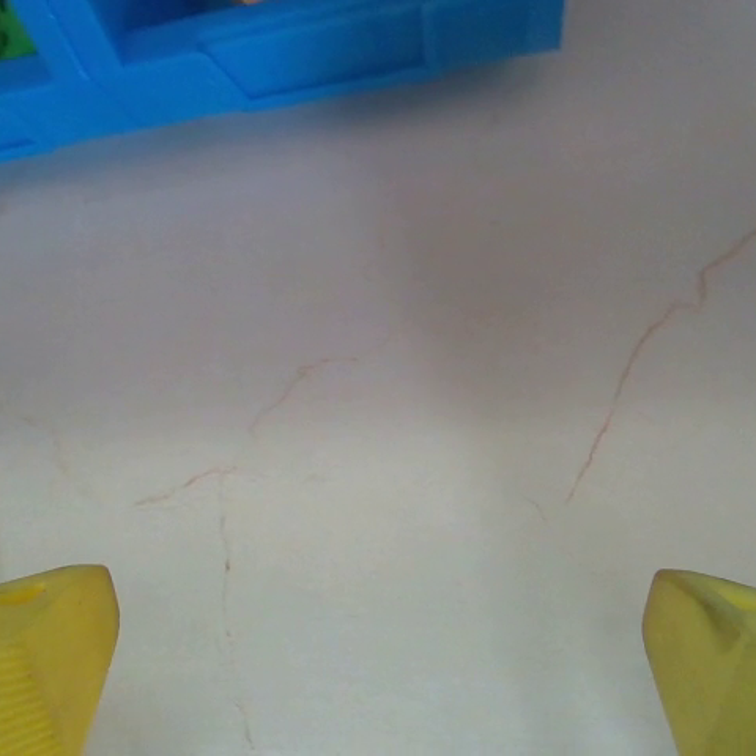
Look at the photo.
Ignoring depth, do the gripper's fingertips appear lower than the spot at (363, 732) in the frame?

no

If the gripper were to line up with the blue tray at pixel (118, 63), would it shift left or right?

left

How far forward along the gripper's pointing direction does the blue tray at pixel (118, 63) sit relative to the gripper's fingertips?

15.1 cm

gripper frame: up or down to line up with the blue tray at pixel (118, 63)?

up

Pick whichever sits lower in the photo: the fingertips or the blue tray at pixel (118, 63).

the fingertips

